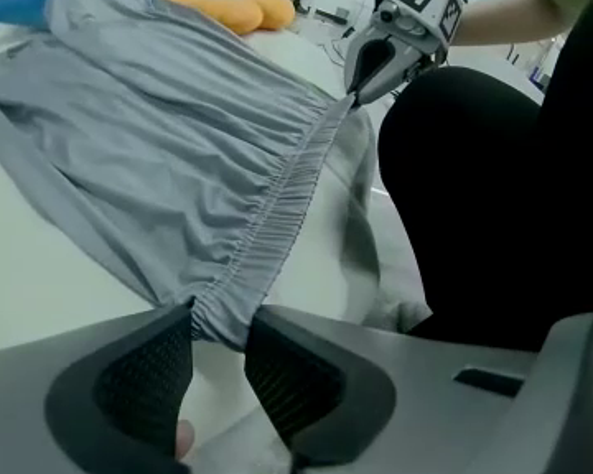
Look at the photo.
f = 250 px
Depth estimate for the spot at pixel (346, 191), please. 12.3 inches
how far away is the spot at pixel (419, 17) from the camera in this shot 9.0 inches
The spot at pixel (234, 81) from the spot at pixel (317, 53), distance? 11.2 inches
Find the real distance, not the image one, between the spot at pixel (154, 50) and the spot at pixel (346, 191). 11.8 inches
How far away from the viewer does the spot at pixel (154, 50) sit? 8.3 inches
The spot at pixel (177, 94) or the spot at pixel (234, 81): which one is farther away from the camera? the spot at pixel (234, 81)
